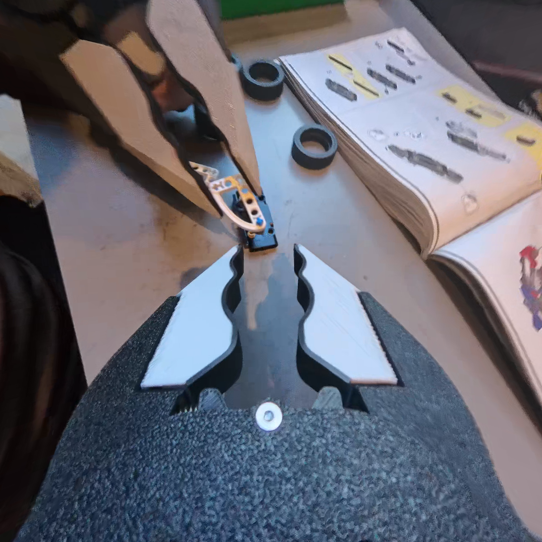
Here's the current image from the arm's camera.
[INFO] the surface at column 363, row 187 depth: 8.6 inches
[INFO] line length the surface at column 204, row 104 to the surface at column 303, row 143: 5.2 inches
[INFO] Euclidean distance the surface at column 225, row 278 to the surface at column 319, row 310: 1.7 inches
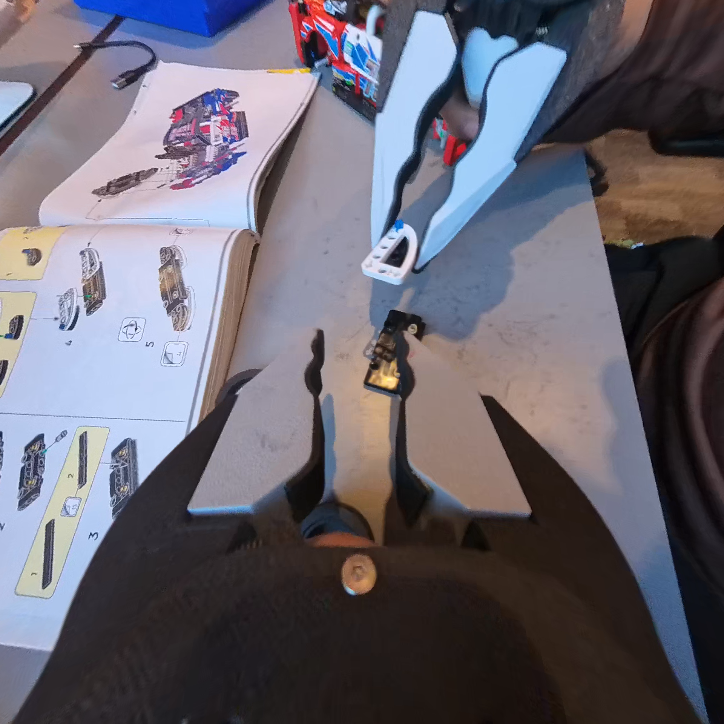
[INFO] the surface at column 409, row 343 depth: 4.7 inches
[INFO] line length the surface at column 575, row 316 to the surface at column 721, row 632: 9.5 inches
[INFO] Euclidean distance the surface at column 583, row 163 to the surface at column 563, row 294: 5.7 inches
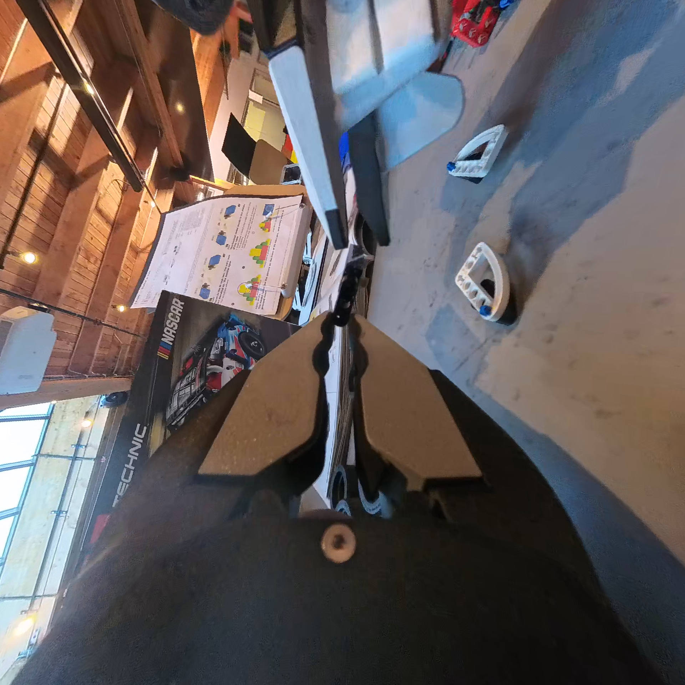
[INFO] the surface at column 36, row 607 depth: 180.2 inches
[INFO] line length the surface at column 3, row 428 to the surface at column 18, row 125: 162.1 inches
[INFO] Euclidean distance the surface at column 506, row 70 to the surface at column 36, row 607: 313.4 inches
